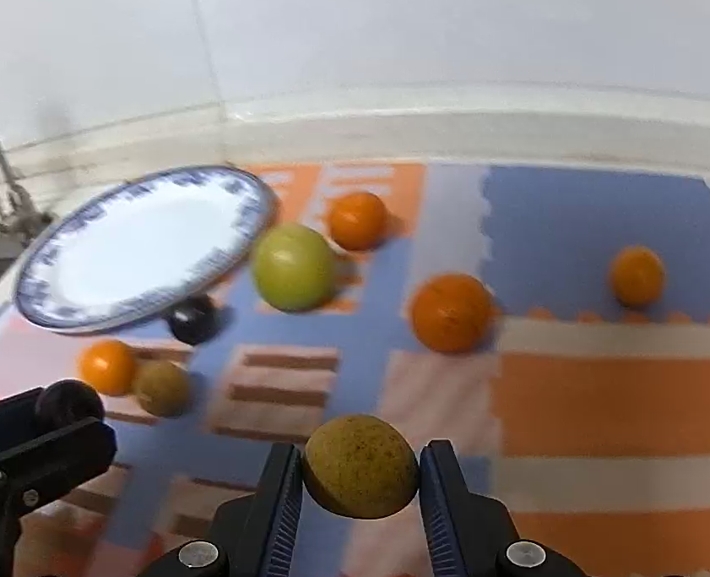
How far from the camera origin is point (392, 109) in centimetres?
42.4

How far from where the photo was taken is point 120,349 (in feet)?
0.843

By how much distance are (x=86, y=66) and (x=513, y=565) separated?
21.90 inches

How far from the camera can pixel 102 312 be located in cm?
30.8

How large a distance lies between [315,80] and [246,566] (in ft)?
1.389

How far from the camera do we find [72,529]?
197mm

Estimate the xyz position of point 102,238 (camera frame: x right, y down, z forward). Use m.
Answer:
(-0.213, -0.044, 0.403)

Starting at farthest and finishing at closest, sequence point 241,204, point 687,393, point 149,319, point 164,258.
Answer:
point 241,204, point 164,258, point 149,319, point 687,393

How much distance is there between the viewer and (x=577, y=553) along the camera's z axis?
0.538 ft

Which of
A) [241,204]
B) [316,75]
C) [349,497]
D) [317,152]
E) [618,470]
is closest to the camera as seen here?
[349,497]

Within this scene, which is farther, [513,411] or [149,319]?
[149,319]

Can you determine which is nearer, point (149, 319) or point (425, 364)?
point (425, 364)

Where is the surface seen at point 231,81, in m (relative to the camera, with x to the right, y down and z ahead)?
(-0.112, -0.190, 0.442)

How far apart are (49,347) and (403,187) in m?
0.282

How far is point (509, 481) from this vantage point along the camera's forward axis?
194 millimetres

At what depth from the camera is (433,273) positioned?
1.010 feet

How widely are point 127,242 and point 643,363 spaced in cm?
37.2

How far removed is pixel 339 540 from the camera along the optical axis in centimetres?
18.5

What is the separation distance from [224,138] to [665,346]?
403 mm

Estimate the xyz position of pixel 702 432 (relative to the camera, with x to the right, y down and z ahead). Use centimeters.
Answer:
(15.8, 6.3, 19.2)

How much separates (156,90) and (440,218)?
310mm

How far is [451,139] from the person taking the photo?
1.392 ft

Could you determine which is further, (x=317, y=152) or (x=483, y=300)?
(x=317, y=152)
